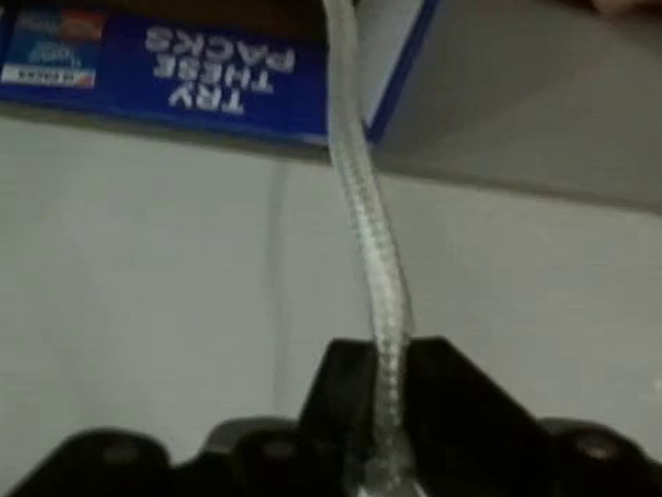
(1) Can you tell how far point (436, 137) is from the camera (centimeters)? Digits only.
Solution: 53.2
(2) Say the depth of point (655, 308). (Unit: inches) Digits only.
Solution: 18.1
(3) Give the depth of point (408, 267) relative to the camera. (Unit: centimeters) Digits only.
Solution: 45.2
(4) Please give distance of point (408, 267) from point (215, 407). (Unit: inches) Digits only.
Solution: 4.8
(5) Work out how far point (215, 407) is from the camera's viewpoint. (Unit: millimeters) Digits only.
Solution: 371
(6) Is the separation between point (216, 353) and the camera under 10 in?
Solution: No.
